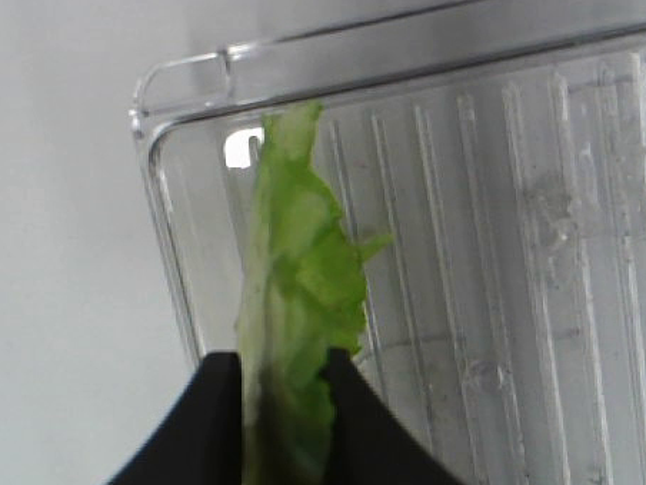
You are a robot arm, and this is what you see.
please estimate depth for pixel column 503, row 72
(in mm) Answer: 182 millimeters
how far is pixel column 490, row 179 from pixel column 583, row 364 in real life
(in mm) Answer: 57 millimeters
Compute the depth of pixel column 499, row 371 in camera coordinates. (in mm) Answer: 201 millimeters
